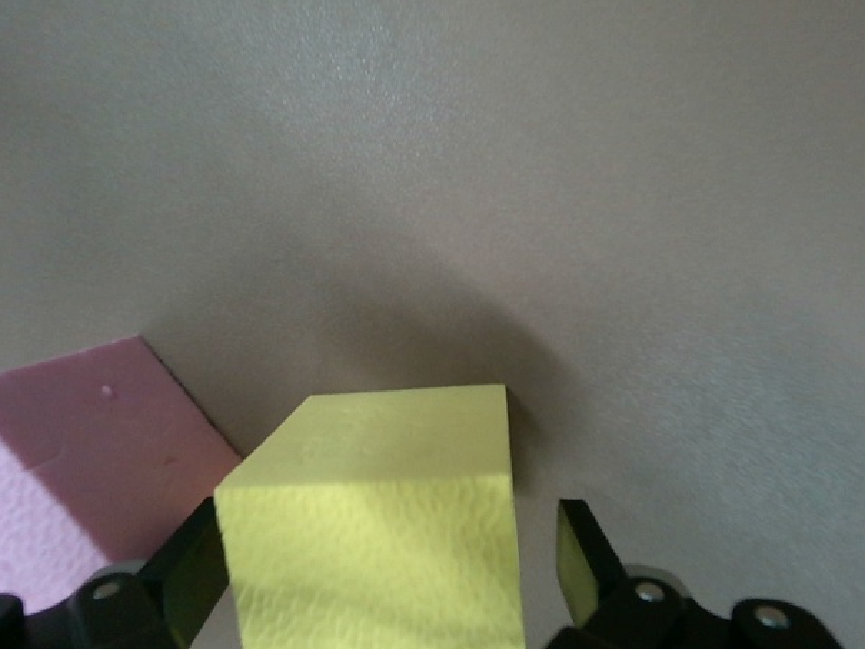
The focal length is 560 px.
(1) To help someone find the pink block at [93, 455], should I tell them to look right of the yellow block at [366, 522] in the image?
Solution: no
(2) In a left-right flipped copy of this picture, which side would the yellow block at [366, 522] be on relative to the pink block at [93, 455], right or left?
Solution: left
